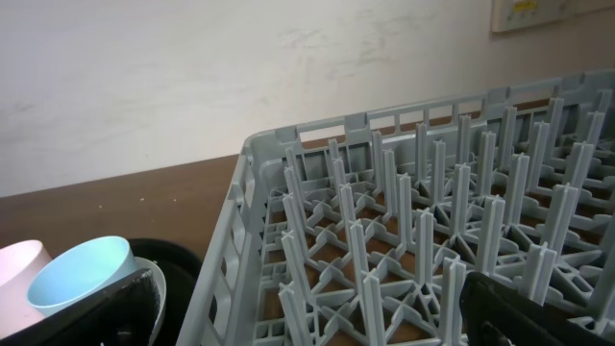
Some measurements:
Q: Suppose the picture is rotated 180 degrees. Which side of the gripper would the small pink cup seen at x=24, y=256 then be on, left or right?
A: Right
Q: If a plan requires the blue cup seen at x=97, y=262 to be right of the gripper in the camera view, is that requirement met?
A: No
